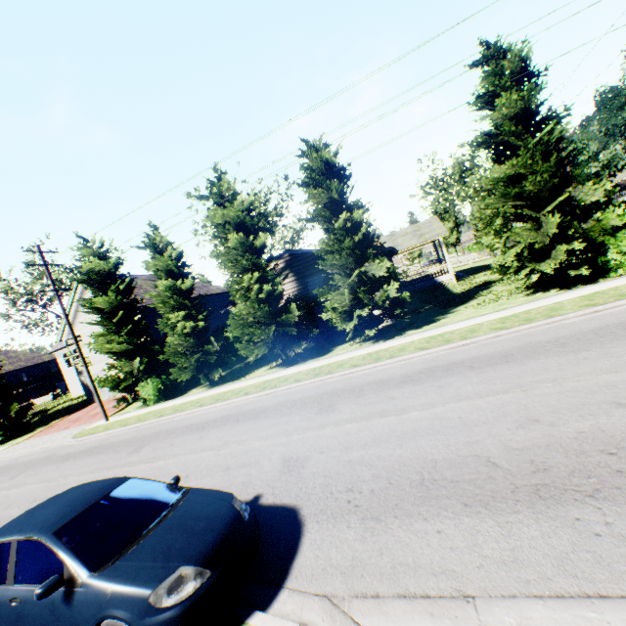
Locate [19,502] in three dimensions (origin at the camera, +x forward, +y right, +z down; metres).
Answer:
(10.83, -10.17, 6.55)

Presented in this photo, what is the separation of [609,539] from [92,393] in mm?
37298

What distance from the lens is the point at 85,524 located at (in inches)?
165

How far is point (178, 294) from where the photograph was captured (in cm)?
1942

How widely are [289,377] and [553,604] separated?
12.4 metres

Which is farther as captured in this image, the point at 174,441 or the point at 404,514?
the point at 174,441

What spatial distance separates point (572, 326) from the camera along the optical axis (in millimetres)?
9125

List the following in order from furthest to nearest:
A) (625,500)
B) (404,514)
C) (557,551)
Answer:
1. (404,514)
2. (625,500)
3. (557,551)

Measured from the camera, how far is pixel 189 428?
40.8 feet

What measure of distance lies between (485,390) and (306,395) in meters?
6.09

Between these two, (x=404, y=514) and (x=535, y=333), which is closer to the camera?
(x=404, y=514)

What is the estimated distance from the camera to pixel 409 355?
11.5 m

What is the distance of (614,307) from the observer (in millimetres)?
9422

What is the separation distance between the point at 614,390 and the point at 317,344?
1642cm

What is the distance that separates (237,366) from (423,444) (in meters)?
19.3

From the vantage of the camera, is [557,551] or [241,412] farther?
[241,412]

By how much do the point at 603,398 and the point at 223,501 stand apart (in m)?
6.52

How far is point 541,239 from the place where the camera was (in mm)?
12797

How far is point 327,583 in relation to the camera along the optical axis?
3795 mm

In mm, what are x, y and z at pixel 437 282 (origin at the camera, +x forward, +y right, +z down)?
(28031, 11169, -2759)

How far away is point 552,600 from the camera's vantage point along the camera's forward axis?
9.33ft

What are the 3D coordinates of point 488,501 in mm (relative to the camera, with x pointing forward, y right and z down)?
(4148, 2327, 2496)

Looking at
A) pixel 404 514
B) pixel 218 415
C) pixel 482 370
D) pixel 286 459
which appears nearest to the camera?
pixel 404 514
